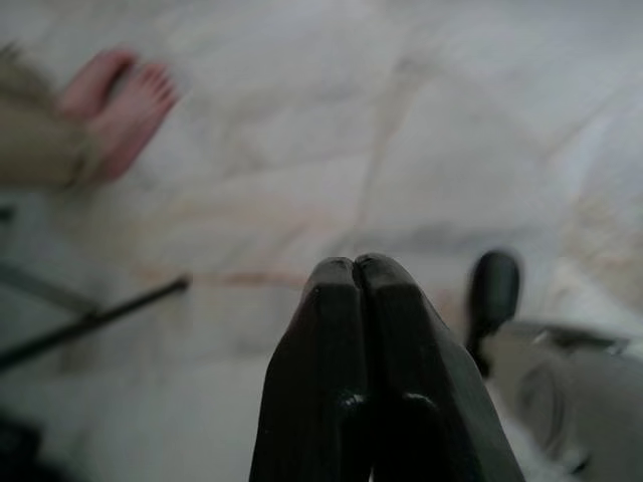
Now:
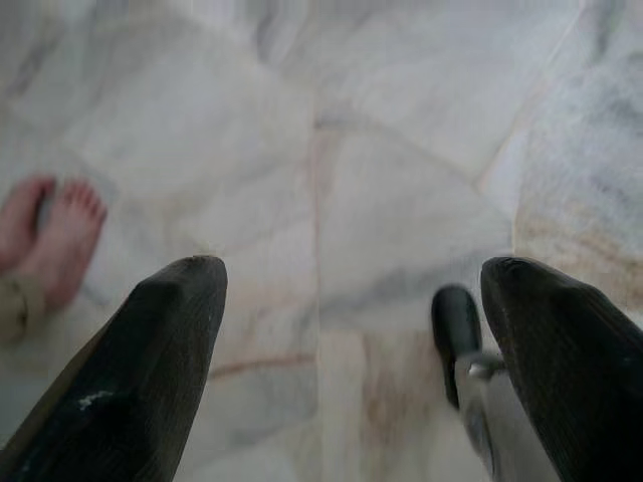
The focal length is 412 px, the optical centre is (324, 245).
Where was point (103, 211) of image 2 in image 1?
[174, 98]
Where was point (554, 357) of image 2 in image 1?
on the gripper
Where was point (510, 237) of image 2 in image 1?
[565, 220]
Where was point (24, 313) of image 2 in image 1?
[79, 165]
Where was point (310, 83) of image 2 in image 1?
[407, 23]
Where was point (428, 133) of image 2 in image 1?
[510, 99]
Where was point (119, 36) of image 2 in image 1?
out of view
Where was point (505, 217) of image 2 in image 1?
[564, 200]
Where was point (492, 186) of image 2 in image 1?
[560, 167]
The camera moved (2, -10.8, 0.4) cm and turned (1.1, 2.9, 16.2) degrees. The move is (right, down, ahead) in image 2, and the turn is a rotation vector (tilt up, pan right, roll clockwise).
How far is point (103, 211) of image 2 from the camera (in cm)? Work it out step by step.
Match in image 1: (174, 98)
Lens distortion: small
Corrected for the turn = (174, 98) rotated by (-1.1, -2.9, -16.2) degrees = (116, 155)
Shift in y = 155 − 211 = -56 px
Pixels from centre = 155 − 245 = -90 px
Depth = (focal length × move down − pixels from centre × move ahead) ÷ shift = (412 × (-10.8) − (-90) × 0.4) ÷ (-56) = (-4449.6 − (-36)) ÷ (-56) = -4413.6 ÷ (-56) = 78.8 cm
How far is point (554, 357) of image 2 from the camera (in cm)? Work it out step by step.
Match in image 1: it moves with the camera, so can't triangulate
Depth ≈ 7.2 cm
